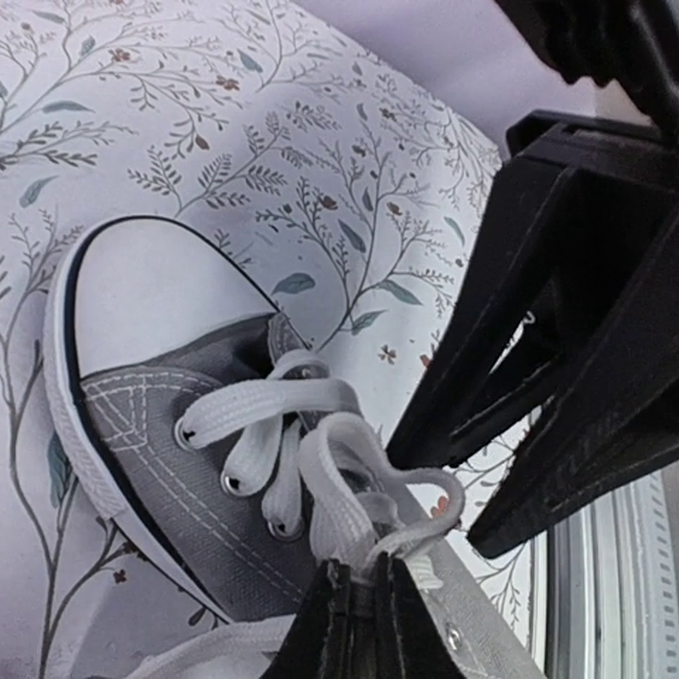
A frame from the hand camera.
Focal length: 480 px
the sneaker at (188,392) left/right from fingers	4.3 cm left
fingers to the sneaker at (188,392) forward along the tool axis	3.3 cm
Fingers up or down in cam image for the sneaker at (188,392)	up
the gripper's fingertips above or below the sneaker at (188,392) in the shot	below
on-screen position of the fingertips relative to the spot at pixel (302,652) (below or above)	above
